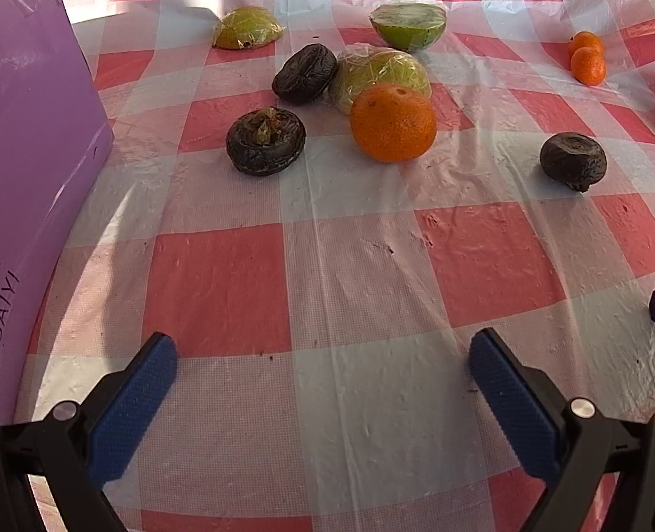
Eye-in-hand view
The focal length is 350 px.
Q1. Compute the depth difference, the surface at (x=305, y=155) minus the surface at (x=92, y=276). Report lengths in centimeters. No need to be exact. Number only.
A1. 4

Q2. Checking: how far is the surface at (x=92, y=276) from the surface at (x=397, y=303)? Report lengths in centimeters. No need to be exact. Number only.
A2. 13

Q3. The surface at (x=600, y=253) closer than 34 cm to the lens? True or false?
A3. true

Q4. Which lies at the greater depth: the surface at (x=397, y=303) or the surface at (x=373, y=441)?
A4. surface at (x=397, y=303)

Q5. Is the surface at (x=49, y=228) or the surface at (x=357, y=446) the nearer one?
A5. surface at (x=357, y=446)

